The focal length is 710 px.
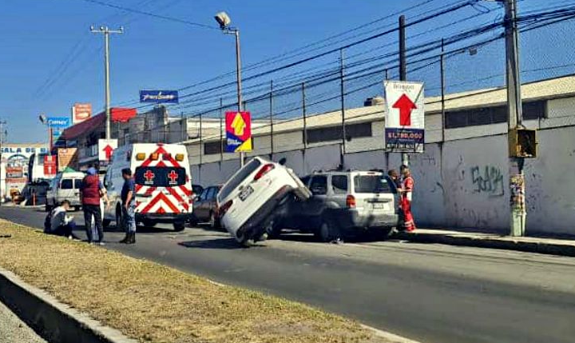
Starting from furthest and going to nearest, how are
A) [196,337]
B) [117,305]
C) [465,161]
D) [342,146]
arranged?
1. [342,146]
2. [465,161]
3. [117,305]
4. [196,337]

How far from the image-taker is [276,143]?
32973 millimetres

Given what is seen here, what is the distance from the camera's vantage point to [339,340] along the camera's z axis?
19.9 feet

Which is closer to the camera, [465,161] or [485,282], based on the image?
[485,282]

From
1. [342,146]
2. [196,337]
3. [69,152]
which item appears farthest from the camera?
[69,152]

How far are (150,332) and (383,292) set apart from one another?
4.33 m

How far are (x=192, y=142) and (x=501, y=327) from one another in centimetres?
3168

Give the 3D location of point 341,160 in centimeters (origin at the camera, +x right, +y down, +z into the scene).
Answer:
(183, -38, 2418)

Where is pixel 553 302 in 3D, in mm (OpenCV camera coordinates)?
(3270, 1608, 8767)

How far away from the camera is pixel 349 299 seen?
927 cm

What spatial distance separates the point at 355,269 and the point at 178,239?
7772mm

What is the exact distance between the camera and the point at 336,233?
57.4 feet

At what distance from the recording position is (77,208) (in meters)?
40.4

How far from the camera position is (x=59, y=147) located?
77.6 meters

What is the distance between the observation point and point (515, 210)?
1626 cm

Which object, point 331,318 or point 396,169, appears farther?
point 396,169

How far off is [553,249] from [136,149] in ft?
38.4

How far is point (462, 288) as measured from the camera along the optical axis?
32.9 ft

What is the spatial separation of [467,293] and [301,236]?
1057cm

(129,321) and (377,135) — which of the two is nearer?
(129,321)

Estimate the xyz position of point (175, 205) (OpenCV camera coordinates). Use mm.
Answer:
(-3288, 983, 20911)

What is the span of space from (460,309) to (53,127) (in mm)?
76442

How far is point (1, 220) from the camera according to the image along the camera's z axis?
26.8 meters
